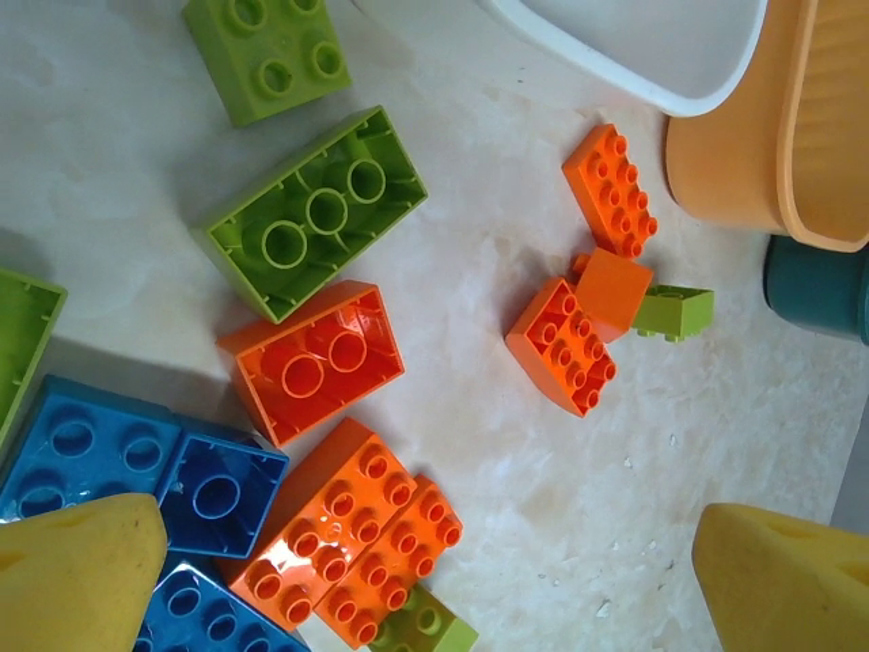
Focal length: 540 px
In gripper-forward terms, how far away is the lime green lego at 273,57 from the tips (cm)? roughly 8.4 cm
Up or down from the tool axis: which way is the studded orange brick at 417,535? down
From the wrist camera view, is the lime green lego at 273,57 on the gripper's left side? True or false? true
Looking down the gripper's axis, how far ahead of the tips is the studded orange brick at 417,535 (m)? roughly 0.085 m
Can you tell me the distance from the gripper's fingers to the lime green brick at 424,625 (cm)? roughly 13.4 cm
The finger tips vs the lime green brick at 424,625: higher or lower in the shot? higher
